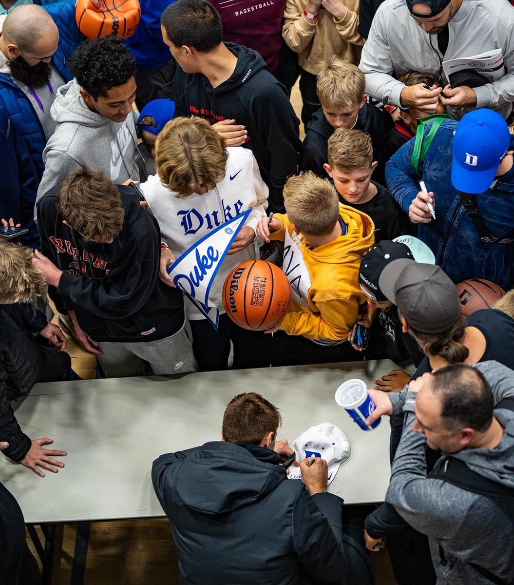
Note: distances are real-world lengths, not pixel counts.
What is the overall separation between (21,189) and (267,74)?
1479 millimetres

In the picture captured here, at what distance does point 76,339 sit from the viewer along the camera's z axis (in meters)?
3.78

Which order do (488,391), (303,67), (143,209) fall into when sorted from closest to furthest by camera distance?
(488,391)
(143,209)
(303,67)

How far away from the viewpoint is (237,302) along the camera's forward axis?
271cm

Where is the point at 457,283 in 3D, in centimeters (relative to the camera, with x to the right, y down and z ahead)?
(96, -4, 286)

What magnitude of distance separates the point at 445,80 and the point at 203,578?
271 centimetres

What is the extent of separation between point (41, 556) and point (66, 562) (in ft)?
0.61

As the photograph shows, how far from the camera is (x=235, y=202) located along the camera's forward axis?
2.85 meters

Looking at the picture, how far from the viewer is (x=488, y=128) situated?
2.39 m

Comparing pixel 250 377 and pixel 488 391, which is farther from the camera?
pixel 250 377

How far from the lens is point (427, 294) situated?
201 centimetres

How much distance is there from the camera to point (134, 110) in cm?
372

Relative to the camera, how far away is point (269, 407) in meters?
2.47

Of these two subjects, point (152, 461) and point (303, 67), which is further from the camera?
point (303, 67)

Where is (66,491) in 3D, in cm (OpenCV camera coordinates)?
(-87, 91, 273)

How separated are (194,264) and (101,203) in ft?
1.73

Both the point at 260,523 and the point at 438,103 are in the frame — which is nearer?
the point at 260,523

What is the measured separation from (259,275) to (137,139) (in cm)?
143

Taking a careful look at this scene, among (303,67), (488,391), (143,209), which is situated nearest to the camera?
(488,391)

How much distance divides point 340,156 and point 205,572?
193 centimetres

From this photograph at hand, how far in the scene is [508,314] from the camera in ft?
7.29

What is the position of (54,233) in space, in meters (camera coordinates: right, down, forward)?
(-0.91, -0.27, 2.70)

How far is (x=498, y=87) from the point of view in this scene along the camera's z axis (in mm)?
3082
